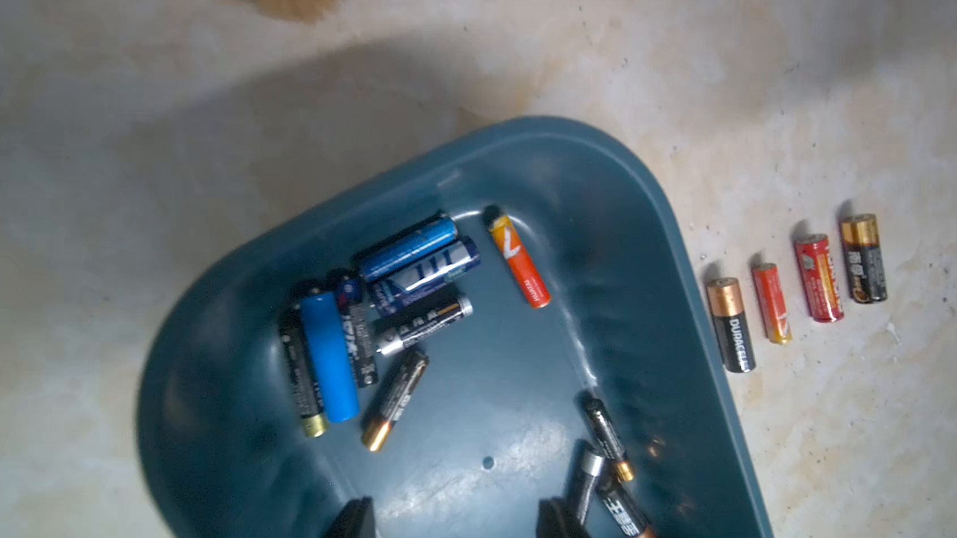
Question: State the gripper-frame displacement from the fingertips to the dark battery at <725, 293>. A rough figure will do.
Answer: right: 14 cm, up: 0 cm, forward: 12 cm

Question: How much up-down offset separates the blue battery at <435, 234> from the TCP's approach line in the tool frame? A rough figure will do.
Answer: up: 4 cm

Question: Is the target, the blue battery at <435, 234>, left or right of where the fingers are?
Answer: left

Question: Give me the range from the camera to the blue battery at <435, 234>. A rough figure will do.
Answer: 15 cm

